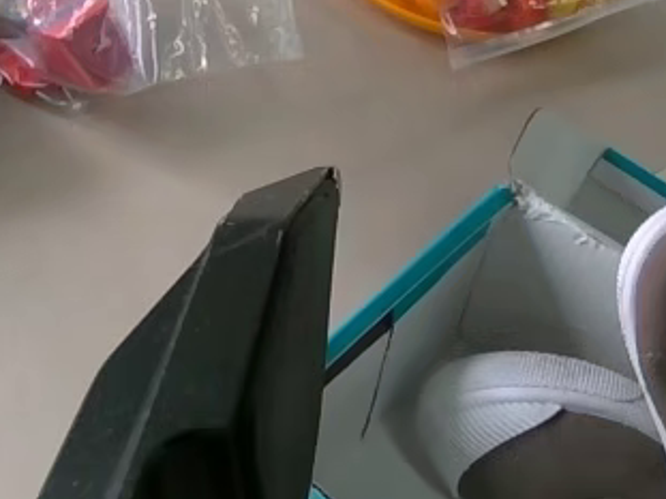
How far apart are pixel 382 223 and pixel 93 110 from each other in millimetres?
155

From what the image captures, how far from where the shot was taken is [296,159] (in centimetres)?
41.7

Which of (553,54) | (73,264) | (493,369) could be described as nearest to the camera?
(493,369)

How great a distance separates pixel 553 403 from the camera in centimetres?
24.9

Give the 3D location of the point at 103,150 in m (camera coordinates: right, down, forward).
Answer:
(-0.108, -0.048, 0.411)

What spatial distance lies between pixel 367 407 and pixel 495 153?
7.61 inches

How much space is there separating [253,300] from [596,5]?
1.518ft

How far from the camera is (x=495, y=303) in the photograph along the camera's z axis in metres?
0.31

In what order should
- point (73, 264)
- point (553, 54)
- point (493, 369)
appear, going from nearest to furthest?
point (493, 369) → point (73, 264) → point (553, 54)

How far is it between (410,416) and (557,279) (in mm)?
77

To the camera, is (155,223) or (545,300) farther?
(155,223)

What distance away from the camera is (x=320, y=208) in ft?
0.29

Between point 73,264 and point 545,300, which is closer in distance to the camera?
point 545,300

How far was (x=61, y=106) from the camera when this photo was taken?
1.395 feet

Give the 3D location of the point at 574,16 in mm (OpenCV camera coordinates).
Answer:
(141, -137, 469)

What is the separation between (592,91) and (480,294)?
232mm

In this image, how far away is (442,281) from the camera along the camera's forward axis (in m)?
0.28

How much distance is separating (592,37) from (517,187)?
288mm

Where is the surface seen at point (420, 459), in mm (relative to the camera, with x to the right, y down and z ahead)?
(32, 75, 308)

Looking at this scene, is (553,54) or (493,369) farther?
(553,54)

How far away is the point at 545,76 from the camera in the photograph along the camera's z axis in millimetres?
489

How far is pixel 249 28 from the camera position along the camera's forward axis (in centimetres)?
36.1

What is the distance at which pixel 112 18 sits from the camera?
35.3 cm
